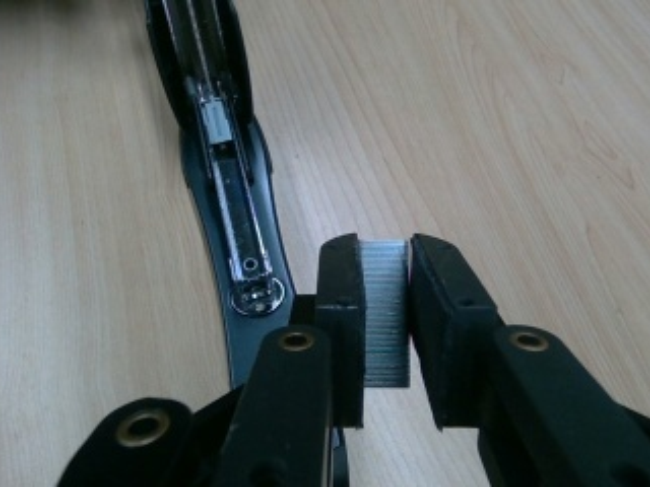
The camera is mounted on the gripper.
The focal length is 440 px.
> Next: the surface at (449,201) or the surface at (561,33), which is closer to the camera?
the surface at (449,201)
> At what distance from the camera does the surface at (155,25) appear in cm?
~23.8 cm
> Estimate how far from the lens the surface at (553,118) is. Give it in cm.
~31.8 cm
